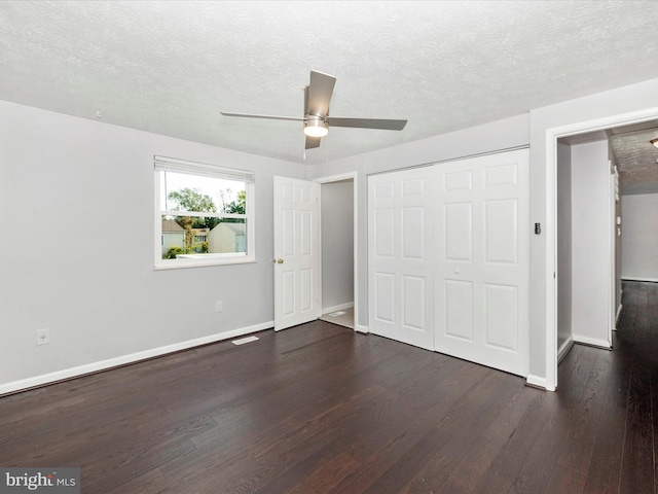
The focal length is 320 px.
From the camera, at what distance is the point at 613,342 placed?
148 inches

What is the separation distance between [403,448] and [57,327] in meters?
3.05

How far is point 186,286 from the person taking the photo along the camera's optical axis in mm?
3635

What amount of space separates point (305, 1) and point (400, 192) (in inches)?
102

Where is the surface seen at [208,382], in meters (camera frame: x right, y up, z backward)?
(-1.08, -1.20, -2.83)

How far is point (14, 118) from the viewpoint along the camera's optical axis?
2.60m

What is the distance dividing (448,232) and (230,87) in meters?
2.48

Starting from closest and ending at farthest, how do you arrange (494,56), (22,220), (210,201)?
(494,56) < (22,220) < (210,201)

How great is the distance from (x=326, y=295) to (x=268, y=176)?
2081mm

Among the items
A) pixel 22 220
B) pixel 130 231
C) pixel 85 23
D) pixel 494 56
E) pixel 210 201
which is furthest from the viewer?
pixel 210 201

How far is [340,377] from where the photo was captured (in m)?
2.92

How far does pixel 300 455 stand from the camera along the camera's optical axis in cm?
189

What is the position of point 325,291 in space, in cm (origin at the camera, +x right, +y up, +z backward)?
(-6, -72, -514)

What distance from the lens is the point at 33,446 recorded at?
1987 mm

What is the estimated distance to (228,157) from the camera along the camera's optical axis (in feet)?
13.0

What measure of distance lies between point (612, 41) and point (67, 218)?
164 inches

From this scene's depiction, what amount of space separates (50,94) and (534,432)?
422cm

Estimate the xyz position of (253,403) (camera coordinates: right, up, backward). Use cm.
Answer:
(-59, -122, -247)

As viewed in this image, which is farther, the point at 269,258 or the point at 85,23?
the point at 269,258

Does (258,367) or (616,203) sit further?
(616,203)

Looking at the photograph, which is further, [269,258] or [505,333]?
[269,258]

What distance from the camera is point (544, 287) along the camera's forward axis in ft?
8.83

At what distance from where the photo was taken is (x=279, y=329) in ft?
14.0
